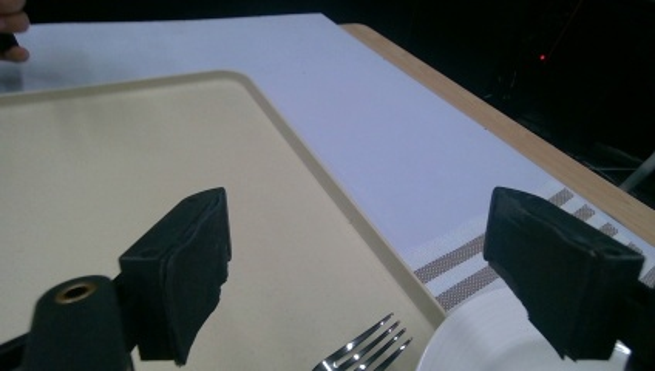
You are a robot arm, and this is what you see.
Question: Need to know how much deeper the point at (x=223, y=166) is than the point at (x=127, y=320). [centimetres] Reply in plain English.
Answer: The offset in depth of the point at (x=223, y=166) relative to the point at (x=127, y=320) is 23.3 cm.

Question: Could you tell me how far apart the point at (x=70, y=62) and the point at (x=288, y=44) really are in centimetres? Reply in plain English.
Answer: The direct distance between the point at (x=70, y=62) and the point at (x=288, y=44) works out to 28.1 cm.

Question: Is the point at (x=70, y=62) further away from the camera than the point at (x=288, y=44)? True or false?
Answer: False

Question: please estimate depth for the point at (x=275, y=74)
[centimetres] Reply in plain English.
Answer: Along the camera's viewing axis, the point at (x=275, y=74) is 43.8 cm out.

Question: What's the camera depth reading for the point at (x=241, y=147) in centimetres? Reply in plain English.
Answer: The camera is separated from the point at (x=241, y=147) by 31.8 cm.

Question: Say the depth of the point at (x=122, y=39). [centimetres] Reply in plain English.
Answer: From the lens, the point at (x=122, y=39) is about 44.7 cm away.

